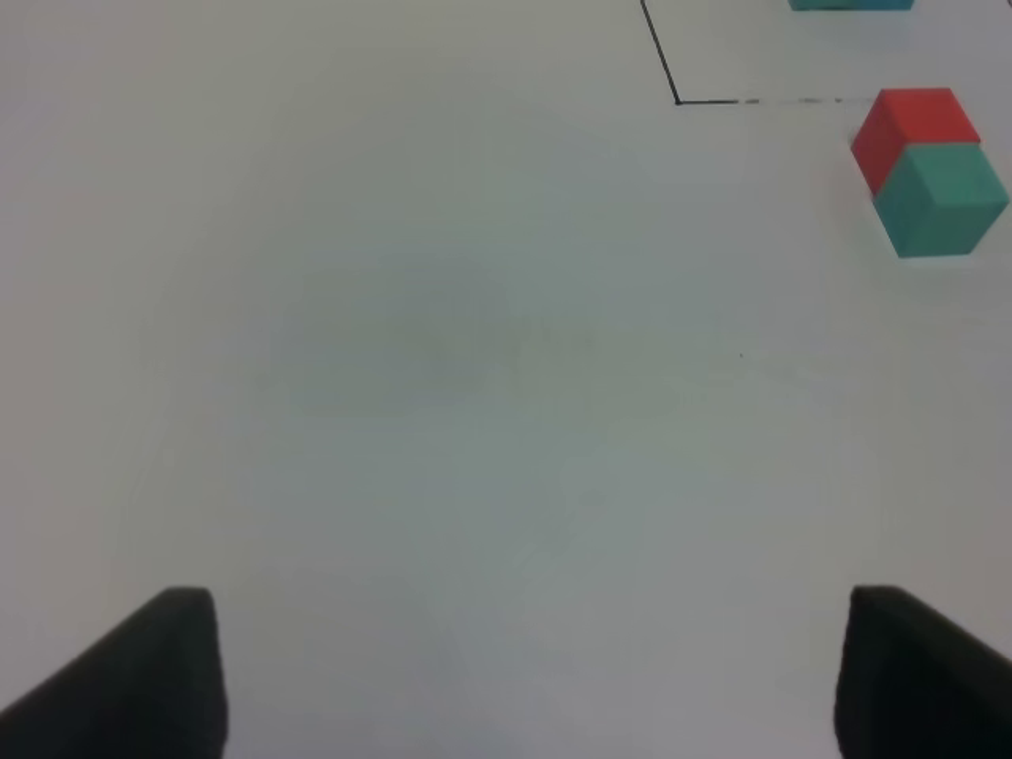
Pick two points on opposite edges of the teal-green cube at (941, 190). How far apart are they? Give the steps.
Physical size ≈ 5.4 cm
Endpoints: (941, 144), (941, 255)
Size in pixels = 255 − 144 = 111 px
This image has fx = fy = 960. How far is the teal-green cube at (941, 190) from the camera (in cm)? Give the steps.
Depth = focal length × physical size / size in pixels = 960 × 5.4 / 111 = 46.7 cm
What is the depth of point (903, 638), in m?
0.106
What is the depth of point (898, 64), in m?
0.578
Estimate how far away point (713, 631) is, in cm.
36.1
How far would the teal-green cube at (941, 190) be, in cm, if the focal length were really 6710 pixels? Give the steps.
Depth = focal length × physical size / size in pixels = 6710 × 5.4 / 111 = 326.4 cm
